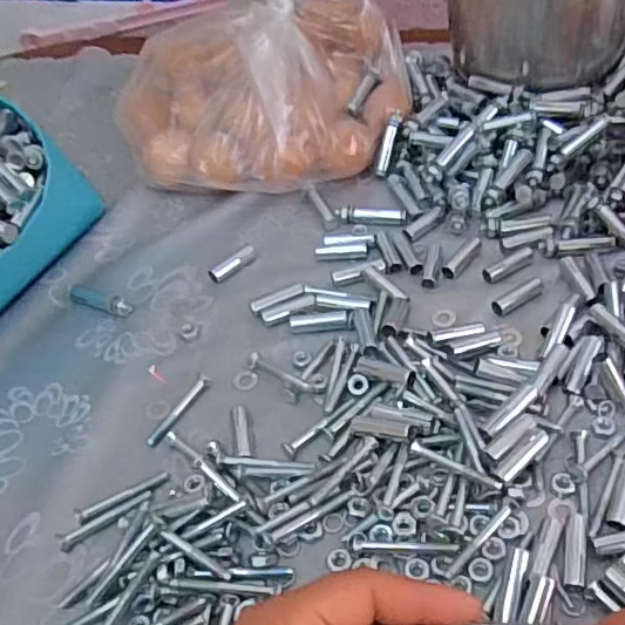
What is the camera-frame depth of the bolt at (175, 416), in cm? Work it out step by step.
Edge pixels: (207, 377), (149, 446)
True span across the view: about 5.8 cm
Span in the image = sqrt((207 - 149)^2 + (446 - 377)^2) = 90 px
Focal length: about 680 px
Distance from the camera = focal length * true span / span in the image = 680 * 5.8 / 90 = 43.8 cm
